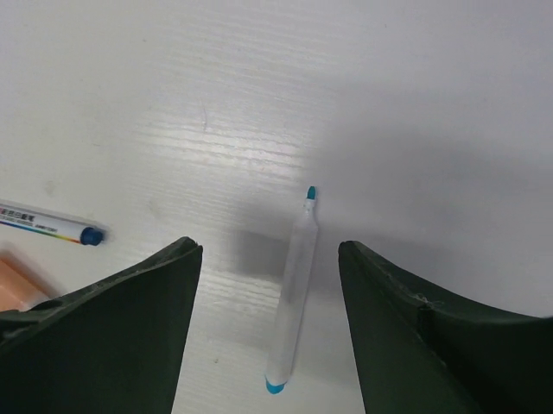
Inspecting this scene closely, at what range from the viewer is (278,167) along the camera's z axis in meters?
0.18

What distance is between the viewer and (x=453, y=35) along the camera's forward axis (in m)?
0.16

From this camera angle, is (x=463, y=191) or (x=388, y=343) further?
(x=463, y=191)

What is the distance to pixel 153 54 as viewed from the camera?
0.18 metres

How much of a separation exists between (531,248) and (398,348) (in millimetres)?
128

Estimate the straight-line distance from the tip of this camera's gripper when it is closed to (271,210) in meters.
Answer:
0.03

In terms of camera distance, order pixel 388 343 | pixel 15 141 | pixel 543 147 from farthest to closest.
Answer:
pixel 15 141, pixel 543 147, pixel 388 343

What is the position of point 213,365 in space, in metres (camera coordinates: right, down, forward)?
(-0.035, 0.092, 0.193)

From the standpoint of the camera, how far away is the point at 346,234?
176mm

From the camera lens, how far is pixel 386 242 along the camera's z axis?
17.3cm

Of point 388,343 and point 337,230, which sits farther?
point 337,230

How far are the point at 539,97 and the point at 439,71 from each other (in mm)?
47

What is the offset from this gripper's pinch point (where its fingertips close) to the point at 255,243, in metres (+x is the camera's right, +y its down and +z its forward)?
(-0.008, 0.003, 0.034)

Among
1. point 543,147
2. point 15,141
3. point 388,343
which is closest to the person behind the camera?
point 388,343

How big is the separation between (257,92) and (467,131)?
0.11m

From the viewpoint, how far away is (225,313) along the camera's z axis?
0.621 ft

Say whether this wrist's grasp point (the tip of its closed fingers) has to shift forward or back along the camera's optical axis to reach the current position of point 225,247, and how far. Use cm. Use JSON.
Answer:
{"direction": "forward", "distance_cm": 3.6}

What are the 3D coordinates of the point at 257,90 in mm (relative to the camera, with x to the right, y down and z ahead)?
(-8, -59, 175)

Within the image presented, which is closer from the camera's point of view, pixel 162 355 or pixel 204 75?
pixel 162 355

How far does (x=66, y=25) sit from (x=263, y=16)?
0.11m

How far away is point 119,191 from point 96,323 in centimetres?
14.1

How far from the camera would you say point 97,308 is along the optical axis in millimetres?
71

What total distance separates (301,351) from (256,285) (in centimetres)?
4.3

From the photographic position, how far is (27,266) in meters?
0.20

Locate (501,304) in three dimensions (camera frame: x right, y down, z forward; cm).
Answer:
(11.4, 5.0, 16.9)

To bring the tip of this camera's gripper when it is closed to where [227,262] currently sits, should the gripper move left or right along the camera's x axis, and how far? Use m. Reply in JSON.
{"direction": "left", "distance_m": 0.023}

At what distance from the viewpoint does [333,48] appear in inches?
6.62
